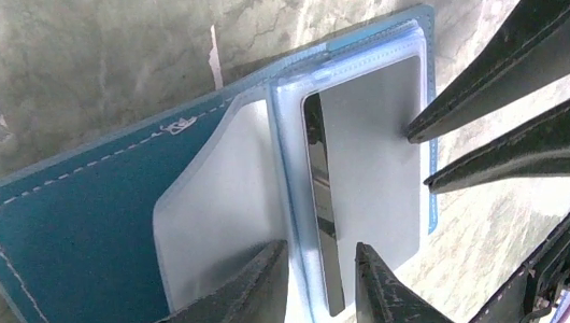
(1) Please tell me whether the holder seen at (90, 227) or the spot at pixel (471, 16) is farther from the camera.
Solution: The spot at pixel (471, 16) is the more distant one.
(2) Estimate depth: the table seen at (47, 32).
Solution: Approximately 9.7 cm.
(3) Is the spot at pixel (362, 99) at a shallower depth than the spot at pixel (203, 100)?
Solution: no
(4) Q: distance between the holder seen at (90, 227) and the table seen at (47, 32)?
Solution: That's roughly 4.2 cm.
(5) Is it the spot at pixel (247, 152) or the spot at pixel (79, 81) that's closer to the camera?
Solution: It looks like the spot at pixel (79, 81) is nearer.
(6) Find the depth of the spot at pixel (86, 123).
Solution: Maybe 10.6 cm.
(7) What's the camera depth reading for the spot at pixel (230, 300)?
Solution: Roughly 9.4 cm from the viewpoint.
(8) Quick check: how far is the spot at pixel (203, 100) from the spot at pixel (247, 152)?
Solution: It comes to 2.0 cm.
